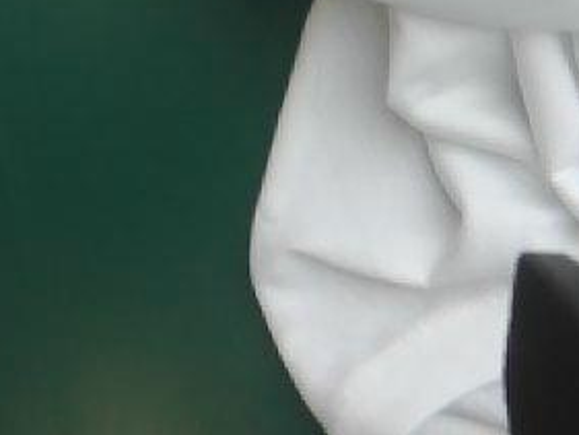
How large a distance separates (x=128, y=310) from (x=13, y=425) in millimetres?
56

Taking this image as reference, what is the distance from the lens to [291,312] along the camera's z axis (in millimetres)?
329

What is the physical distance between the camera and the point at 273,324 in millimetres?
331

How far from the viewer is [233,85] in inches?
13.51

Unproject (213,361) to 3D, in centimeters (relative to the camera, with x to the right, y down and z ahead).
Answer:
(-2.5, 4.6, 34.1)

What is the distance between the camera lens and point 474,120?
308 millimetres

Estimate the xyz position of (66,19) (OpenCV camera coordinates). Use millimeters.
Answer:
(-80, -71, 358)

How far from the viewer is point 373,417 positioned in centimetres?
31.9

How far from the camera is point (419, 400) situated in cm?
31.8

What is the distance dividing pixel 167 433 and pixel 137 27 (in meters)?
0.136

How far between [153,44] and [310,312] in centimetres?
10.6

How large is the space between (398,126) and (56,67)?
125 mm

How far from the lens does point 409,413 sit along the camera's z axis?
318mm

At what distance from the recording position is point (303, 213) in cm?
32.8

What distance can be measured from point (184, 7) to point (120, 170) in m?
0.061

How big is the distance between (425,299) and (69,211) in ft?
0.411

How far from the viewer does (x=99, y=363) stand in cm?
35.0

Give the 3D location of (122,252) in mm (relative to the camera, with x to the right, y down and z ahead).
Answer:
(-57, 12, 350)
